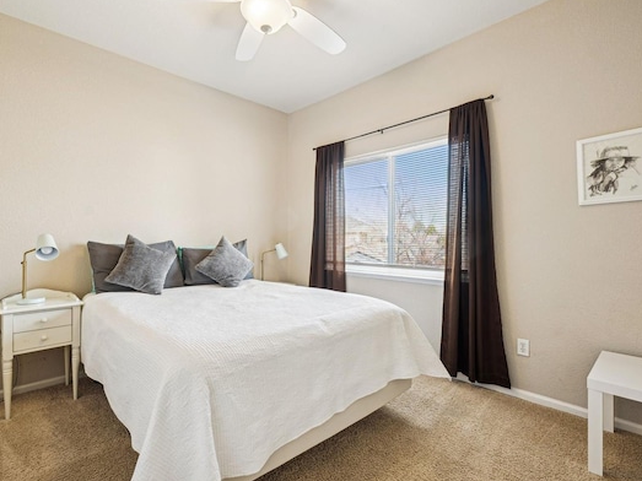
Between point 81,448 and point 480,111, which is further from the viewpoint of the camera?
point 480,111

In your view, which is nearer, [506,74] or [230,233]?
[506,74]

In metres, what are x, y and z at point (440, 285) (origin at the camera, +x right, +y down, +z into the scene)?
(0.99, 0.38, 2.87)

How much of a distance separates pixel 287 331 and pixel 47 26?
9.67 ft

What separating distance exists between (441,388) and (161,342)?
6.91 feet

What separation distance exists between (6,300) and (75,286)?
48 centimetres

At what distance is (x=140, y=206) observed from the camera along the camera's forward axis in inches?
113

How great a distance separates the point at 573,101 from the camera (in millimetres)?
2281

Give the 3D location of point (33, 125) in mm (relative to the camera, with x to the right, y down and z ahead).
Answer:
(-2160, -861, 2314)

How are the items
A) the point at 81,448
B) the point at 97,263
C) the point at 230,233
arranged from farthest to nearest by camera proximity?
the point at 230,233 → the point at 97,263 → the point at 81,448

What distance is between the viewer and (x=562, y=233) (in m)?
2.31

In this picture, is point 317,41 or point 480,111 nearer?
point 317,41

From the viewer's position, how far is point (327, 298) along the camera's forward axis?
2.26 meters

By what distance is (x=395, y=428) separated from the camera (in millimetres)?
1965

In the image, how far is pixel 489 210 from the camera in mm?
2563

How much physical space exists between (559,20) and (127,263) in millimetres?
3471

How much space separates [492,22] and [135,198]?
10.5 ft

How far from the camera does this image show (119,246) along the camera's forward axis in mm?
2565

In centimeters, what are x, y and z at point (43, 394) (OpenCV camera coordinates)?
(-200, 111, 219)

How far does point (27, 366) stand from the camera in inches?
87.8

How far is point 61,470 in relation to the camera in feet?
4.78

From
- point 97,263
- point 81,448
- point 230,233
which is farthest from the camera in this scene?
point 230,233

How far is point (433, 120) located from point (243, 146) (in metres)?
2.03
